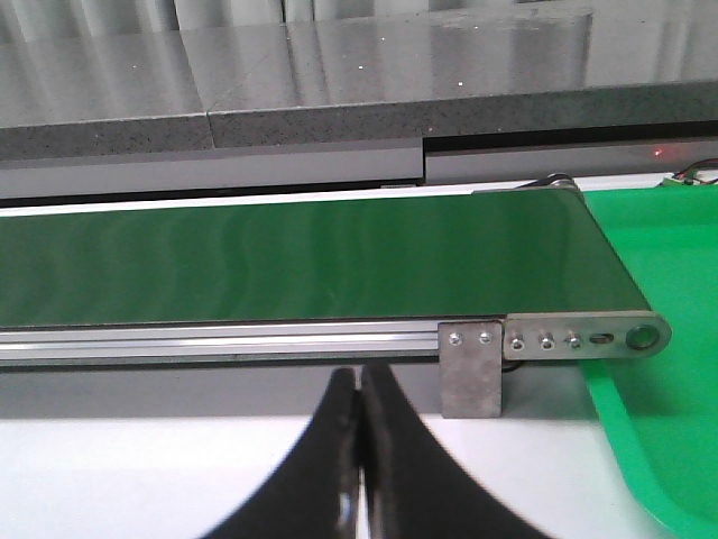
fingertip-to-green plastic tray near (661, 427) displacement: 15.8 centimeters to the right, 11.5 centimeters down and 14.1 centimeters forward
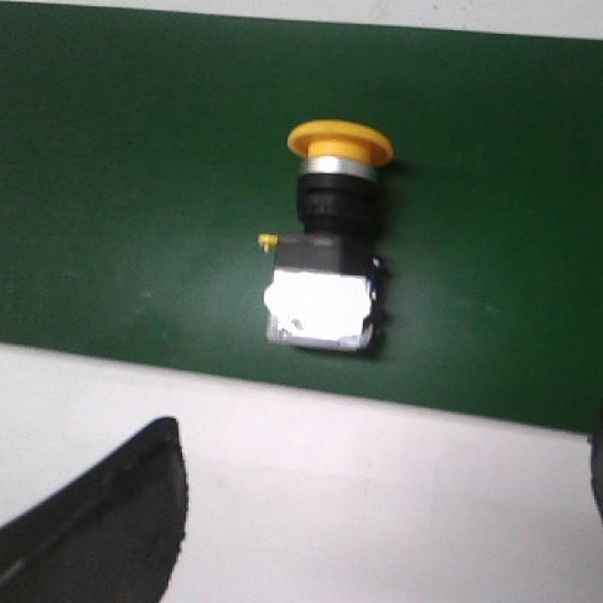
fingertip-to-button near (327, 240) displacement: 2.1 centimeters to the left, 1.2 centimeters up and 10.5 centimeters forward
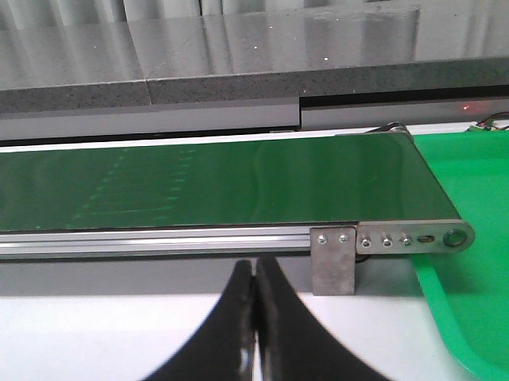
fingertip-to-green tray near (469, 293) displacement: 16.3 centimeters to the right, 11.3 centimeters down and 14.9 centimeters forward
